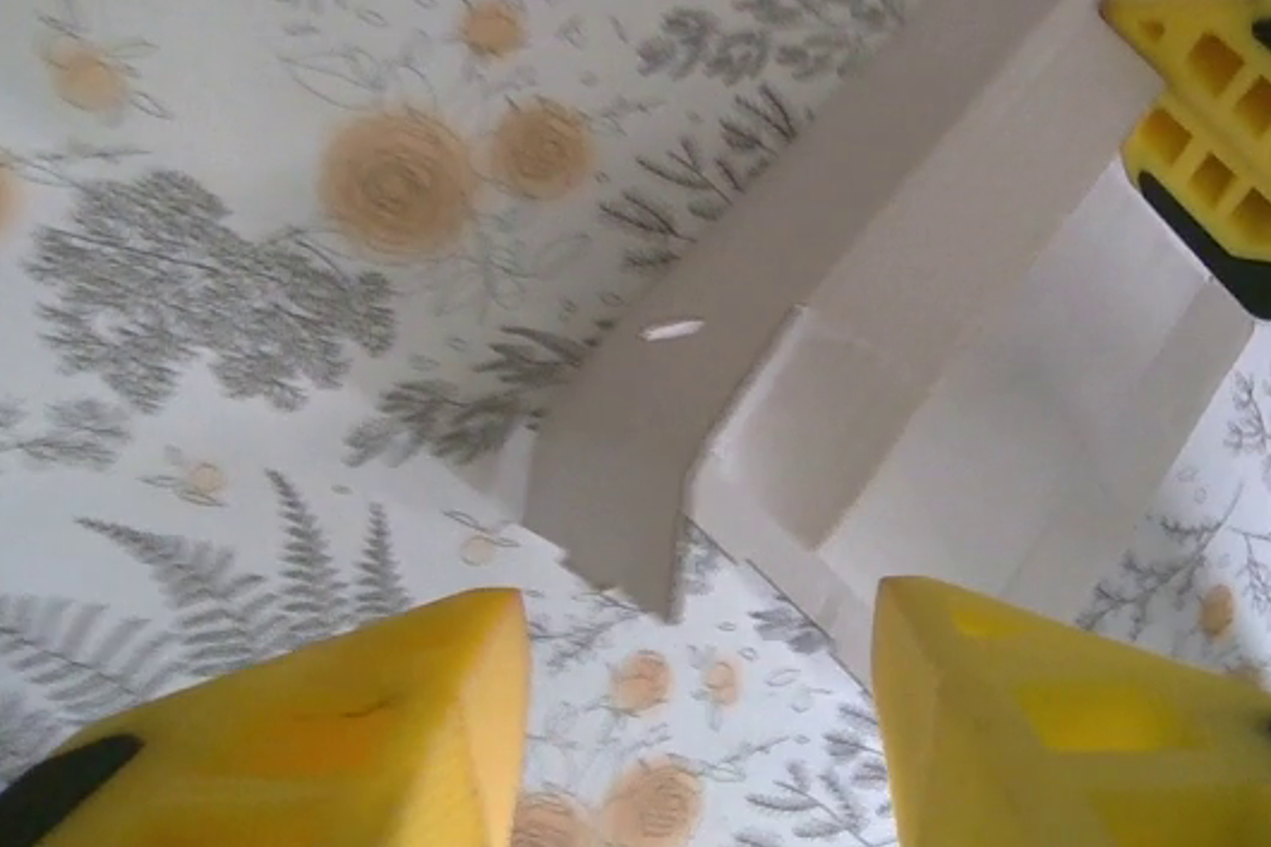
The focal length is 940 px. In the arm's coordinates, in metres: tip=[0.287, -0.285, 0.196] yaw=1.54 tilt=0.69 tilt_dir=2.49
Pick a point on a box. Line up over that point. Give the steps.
Box: at (965, 334)
Going straight down, the gripper lands at: (419, 470)
Error right in the picture ≈ 0.067 m
Error up in the picture ≈ 0.031 m
Picture right, in the arm's axes = (cos(yaw), sin(yaw)) = (cos(1.54), sin(1.54)) = (0.031, 1.000)
Picture up, in the arm's axes = (-sin(yaw), cos(yaw)) = (-1.000, 0.031)
Move = error right * picture right + error up * picture up = 0.067 * (0.031, 1.000) + 0.031 * (-1.000, 0.031) = (-0.029, 0.068) m
Target = tip + move = (0.287, -0.285) + (-0.029, 0.068) = (0.258, -0.217) m
Length of the move = sqrt((-0.029)^2 + 0.068^2) = 0.074 m
Lined up to begin with (within 0.02 m)? 0.074 >= 0.02, so no
